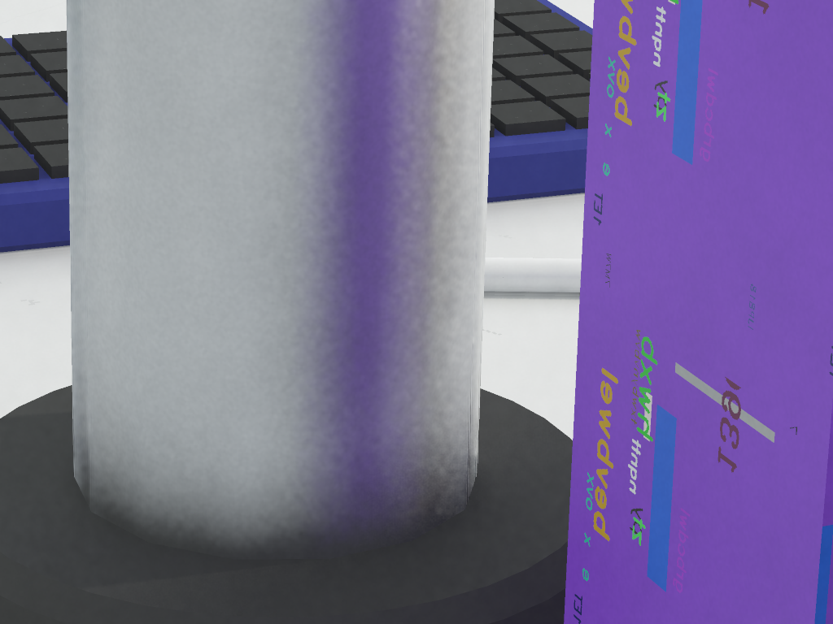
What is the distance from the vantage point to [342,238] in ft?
1.478

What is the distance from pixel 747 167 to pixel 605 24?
3.7 centimetres

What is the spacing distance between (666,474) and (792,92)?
0.061 m

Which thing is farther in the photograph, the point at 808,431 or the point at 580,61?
the point at 580,61

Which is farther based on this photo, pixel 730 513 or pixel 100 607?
pixel 100 607

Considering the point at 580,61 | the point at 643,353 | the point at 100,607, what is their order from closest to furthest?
the point at 643,353
the point at 100,607
the point at 580,61

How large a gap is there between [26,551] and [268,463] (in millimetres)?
40

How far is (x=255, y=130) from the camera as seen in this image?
0.443 m

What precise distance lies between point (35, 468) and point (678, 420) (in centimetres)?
15.3

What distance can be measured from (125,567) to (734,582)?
0.409 ft

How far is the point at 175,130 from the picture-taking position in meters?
0.447

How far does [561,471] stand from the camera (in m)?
0.502

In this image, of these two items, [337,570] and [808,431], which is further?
[337,570]

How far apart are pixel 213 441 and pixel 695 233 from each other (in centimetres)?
11.7

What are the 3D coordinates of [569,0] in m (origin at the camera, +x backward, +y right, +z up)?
(-0.919, 0.046, 0.094)

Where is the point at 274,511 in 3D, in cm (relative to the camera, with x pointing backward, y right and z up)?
(-46.5, -2.2, -3.1)

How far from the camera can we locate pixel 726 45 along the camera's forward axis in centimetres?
35.6

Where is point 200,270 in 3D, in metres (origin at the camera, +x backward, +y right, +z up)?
(-0.453, -0.032, 0.006)

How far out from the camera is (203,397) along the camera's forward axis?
1.509ft

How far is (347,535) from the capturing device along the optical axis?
0.469 metres

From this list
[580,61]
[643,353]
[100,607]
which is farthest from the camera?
[580,61]

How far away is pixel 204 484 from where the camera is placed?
18.31 inches

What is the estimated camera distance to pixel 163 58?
0.444 m
